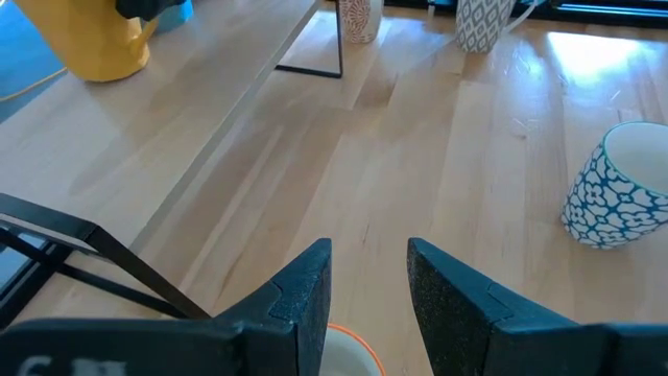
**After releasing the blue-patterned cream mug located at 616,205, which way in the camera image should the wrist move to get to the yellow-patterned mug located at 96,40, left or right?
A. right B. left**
B

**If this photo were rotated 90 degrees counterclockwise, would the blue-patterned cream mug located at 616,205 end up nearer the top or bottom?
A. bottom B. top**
B

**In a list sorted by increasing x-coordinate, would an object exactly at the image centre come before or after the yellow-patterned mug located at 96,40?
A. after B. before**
A

